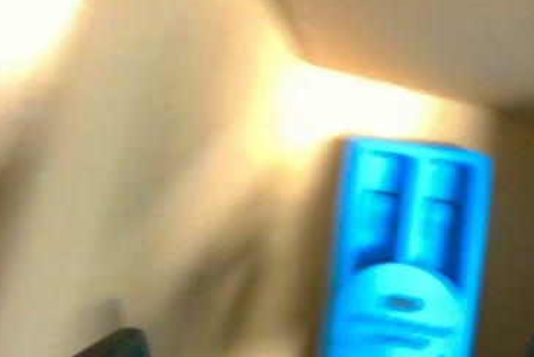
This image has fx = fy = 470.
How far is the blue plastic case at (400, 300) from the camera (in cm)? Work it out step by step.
Physical span ≈ 5.3 cm
Endpoints: (329, 291), (475, 311)
Span in pixels = √((475 − 329)² + (311 − 291)²) = 147 px
Depth = focal length × physical span ÷ span in pixels = 470 × 5.3 ÷ 147 = 16.9 cm
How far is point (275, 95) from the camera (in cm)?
20.8
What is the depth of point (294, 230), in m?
0.203
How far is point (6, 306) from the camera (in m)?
0.200
